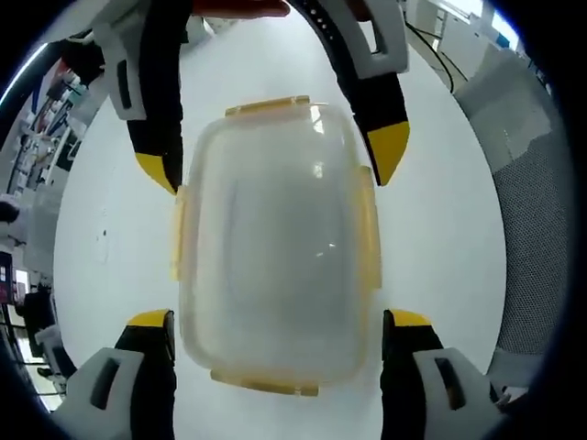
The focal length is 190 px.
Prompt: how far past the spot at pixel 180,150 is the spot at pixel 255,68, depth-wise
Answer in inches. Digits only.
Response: 5

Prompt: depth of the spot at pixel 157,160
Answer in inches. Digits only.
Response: 4

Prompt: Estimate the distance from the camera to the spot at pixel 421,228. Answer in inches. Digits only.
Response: 6

